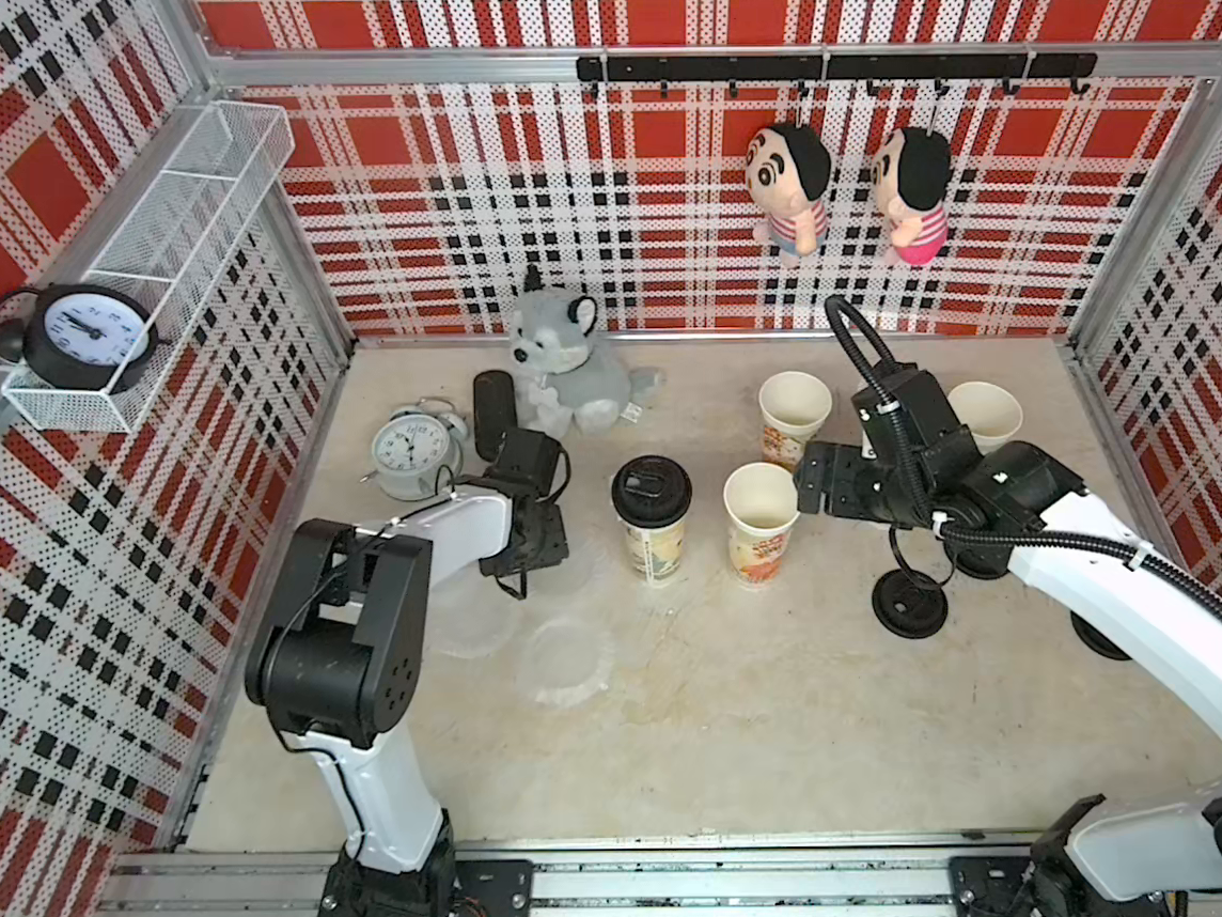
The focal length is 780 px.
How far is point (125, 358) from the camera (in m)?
0.647
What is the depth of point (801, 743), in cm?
85.4
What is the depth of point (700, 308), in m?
1.274
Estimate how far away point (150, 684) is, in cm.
82.7
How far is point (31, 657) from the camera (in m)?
0.680
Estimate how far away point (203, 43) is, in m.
0.878
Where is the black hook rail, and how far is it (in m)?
(1009, 67), 0.904 m
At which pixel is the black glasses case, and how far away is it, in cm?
(492, 390), 115.0 cm
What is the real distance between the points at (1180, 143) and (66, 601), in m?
1.335
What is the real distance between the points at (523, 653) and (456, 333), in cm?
58.2
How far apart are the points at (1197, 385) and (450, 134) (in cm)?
101.9
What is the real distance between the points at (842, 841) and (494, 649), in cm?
43.4
